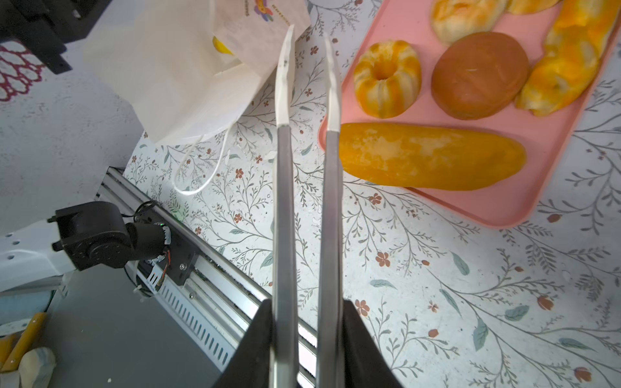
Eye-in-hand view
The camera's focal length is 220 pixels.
1. Sweeping the long loaf @ 430,159 farther from the metal rail @ 201,279: fingers go on which side of the long loaf @ 430,159, left or right, in the camera view?
Left
2. To slide the long loaf @ 430,159 toward the metal rail @ 201,279, which way do I push it, left or right, from the camera's view?
Left
3. Were both items moved onto the same ray from the camera without changing their distances, which would be the occluded one, the metal rail @ 201,279 or the long loaf @ 430,159?
The metal rail
4. If the items were listed from top to bottom as they appear in the image, would the long loaf @ 430,159 come before the metal rail @ 201,279?
Yes
